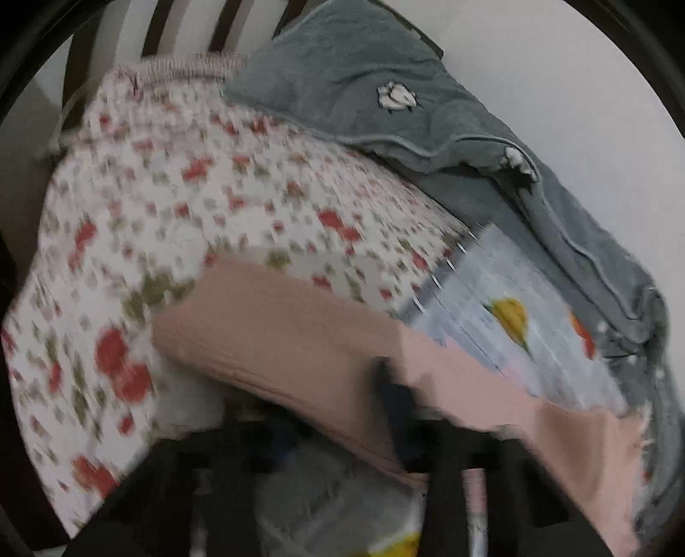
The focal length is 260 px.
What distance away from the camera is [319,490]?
0.083 m

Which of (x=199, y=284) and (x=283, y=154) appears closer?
(x=199, y=284)

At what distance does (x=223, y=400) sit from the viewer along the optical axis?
9.2cm

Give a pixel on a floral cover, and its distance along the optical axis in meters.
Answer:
(171,193), 0.144 meters

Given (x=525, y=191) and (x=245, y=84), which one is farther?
(x=245, y=84)

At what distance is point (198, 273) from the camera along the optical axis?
0.120 m

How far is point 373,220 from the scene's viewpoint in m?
0.225

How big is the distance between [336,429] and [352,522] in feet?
0.142

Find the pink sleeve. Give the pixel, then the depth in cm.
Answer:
[299, 325], 11.7 cm

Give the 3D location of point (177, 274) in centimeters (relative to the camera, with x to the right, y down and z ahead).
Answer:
(-8.1, -1.1, 11.4)

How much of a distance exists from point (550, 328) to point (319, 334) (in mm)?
275

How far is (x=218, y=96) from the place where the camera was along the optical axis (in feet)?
0.981

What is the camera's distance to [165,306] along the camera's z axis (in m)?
0.103

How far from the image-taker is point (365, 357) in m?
0.116

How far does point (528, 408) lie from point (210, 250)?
0.242m

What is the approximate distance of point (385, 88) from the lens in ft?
0.974

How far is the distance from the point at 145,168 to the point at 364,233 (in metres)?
0.189

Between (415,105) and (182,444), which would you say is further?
(415,105)

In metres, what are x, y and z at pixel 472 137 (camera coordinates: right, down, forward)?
(0.169, -0.200, 0.254)
